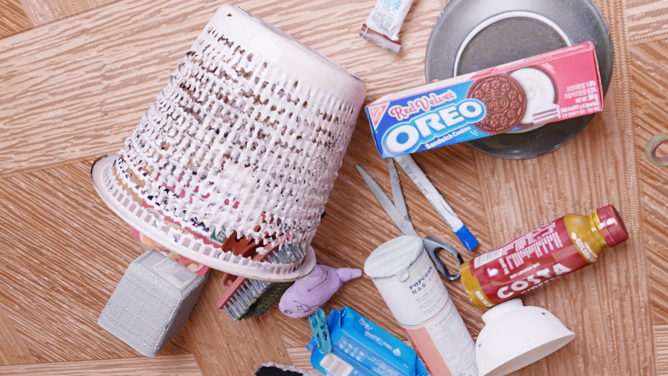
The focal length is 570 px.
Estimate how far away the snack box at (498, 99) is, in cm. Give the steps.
Edges: (372, 133), (599, 75)
Physical span ≈ 21.5 cm
Apparent span = sqrt((599 - 372)^2 + (133 - 75)^2) = 234 px
Depth = focal length * physical span / apparent span = 570 * 21.5 / 234 = 52.4 cm
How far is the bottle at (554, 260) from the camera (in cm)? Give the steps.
Edges: (466, 291), (621, 218)
Physical span ≈ 18.2 cm
Apparent span = sqrt((621 - 466)^2 + (291 - 218)^2) = 171 px
Depth = focal length * physical span / apparent span = 570 * 18.2 / 171 = 60.7 cm
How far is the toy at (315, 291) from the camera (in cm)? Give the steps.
Edges: (287, 315), (348, 267)
Physical span ≈ 9.6 cm
Apparent span = sqrt((348 - 287)^2 + (315 - 267)^2) = 78 px
Depth = focal length * physical span / apparent span = 570 * 9.6 / 78 = 70.2 cm
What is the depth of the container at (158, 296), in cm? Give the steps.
Edges: (175, 261), (127, 344)
Physical span ≈ 12.6 cm
Apparent span = sqrt((175 - 127)^2 + (344 - 261)^2) = 96 px
Depth = focal length * physical span / apparent span = 570 * 12.6 / 96 = 74.8 cm
